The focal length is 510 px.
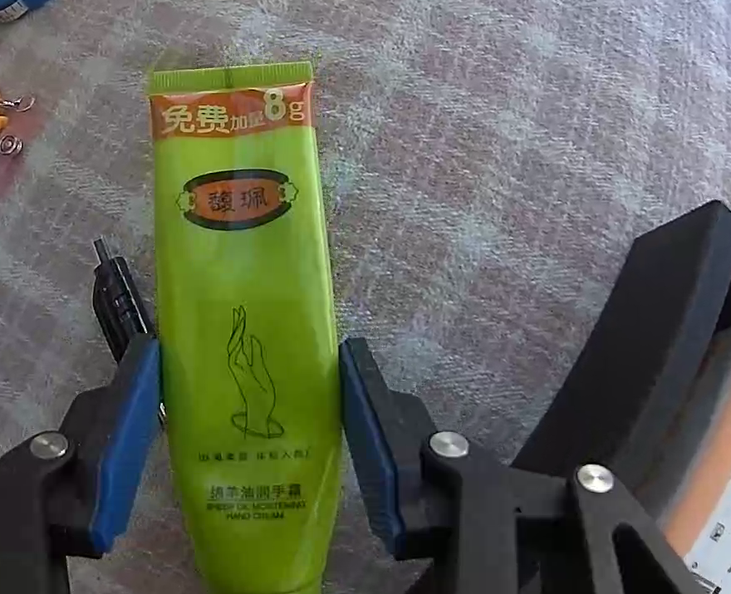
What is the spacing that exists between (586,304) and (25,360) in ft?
0.606

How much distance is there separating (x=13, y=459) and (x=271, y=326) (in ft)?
0.206

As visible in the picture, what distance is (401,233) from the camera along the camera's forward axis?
0.509 ft

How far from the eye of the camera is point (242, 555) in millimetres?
107

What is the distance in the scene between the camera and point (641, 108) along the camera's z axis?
0.547 feet

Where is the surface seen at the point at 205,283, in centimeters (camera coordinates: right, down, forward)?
(-3.7, -0.3, 11.4)

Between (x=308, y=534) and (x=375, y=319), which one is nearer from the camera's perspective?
(x=308, y=534)

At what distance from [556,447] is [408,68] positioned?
0.418 feet

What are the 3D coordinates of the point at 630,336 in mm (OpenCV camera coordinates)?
(76, 14, 132)

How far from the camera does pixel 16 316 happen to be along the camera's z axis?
143 mm

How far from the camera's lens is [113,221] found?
0.487 ft

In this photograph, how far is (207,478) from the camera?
10.9 cm

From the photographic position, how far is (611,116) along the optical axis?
165mm

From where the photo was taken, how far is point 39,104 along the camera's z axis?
0.150 m

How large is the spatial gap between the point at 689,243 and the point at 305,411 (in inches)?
4.37

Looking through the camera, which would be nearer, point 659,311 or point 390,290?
point 659,311

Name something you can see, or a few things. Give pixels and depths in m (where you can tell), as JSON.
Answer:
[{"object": "black container", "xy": [694, 327]}, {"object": "green hand cream tube", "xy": [247, 294], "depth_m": 0.115}]

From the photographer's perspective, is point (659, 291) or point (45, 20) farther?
point (45, 20)
